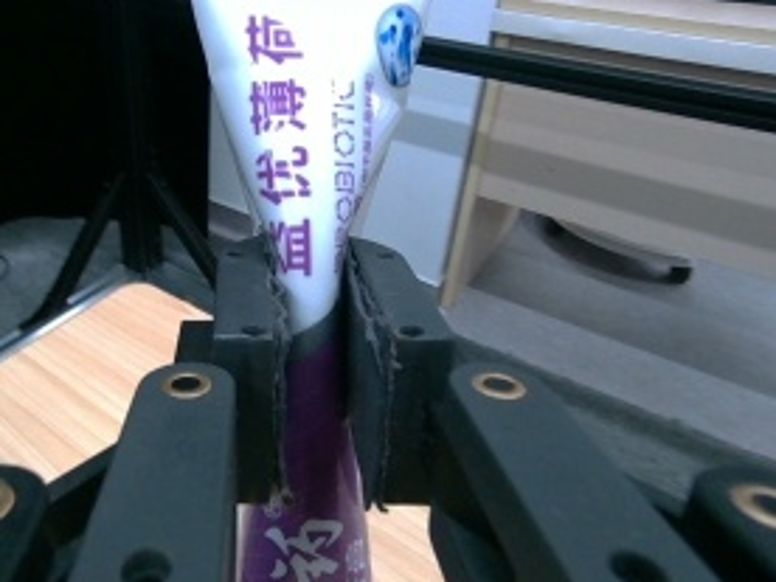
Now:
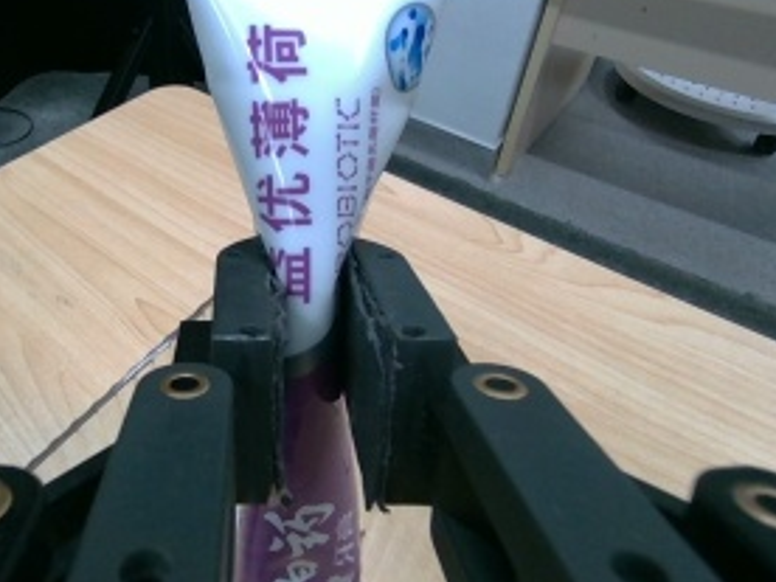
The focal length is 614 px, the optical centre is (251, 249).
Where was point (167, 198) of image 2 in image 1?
[129, 394]
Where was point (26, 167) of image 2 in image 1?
[12, 366]
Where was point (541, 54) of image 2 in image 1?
[469, 203]
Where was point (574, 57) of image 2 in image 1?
[500, 204]
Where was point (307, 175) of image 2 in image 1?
moved
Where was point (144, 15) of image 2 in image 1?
[116, 171]
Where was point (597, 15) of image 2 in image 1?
[512, 174]
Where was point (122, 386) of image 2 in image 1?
hidden
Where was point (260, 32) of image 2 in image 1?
moved
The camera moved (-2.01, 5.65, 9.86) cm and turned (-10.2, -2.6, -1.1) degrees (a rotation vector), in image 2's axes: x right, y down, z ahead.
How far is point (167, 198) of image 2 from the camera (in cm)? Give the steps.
Match in image 1: (129, 394)
Lens distortion: small
With the camera's turn undone = (129, 394) rotated by (10.2, 2.6, 1.1) degrees = (159, 279)
Parallax in y = 279 − 198 = 81 px
Pixels from centre = 279 − 249 = 30 px
Depth = (focal length × move down − pixels from centre × move ahead) / parallax = (614 × 5.65 − 30 × 9.86) / 81 = (3469.1 − 295.8) / 81 = 3173.3 / 81 = 39.2 cm
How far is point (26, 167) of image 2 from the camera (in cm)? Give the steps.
Match in image 1: (12, 366)
Lens distortion: small
With the camera's turn undone = (12, 366) rotated by (10.2, 2.6, 1.1) degrees = (46, 250)
Parallax in y = 250 − 167 = 83 px
Pixels from centre = 250 − 249 = 1 px
Depth = (focal length × move down − pixels from centre × move ahead) / parallax = (614 × 5.65 − 1 × 9.86) / 83 = (3469.1 − 9.86) / 83 = 3459.24 / 83 = 41.7 cm
